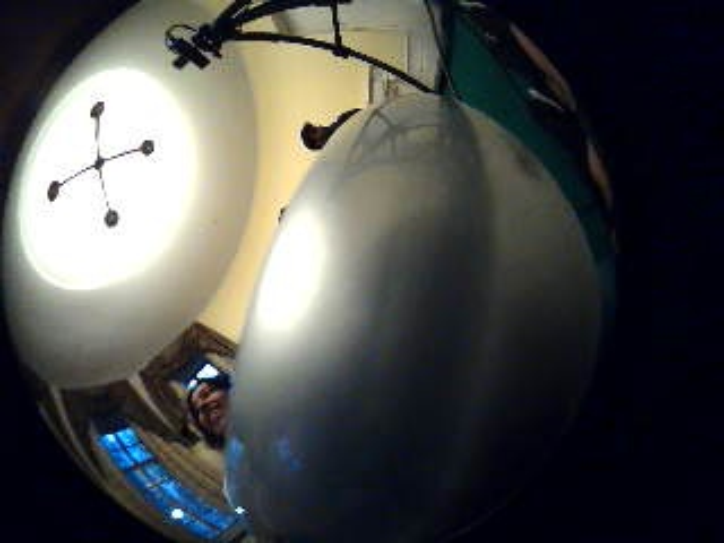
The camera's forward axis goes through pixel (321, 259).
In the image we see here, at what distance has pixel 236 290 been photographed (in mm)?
3065

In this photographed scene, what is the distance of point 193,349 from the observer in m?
2.205

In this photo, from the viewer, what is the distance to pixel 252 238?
11.506ft

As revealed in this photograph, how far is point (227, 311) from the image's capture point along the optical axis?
2.871 m

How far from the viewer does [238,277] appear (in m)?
3.197

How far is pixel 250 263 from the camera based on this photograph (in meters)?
3.288

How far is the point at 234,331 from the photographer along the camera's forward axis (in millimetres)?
2671
